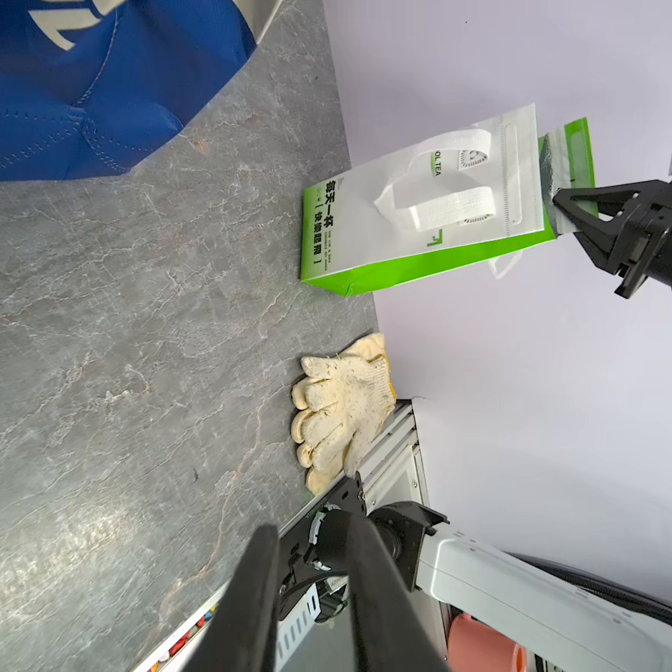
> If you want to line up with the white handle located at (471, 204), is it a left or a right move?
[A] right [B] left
A
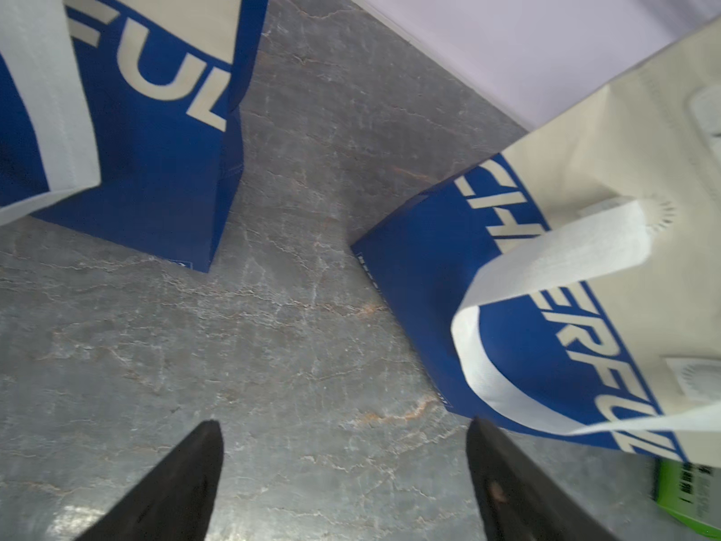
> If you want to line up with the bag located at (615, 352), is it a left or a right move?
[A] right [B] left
A
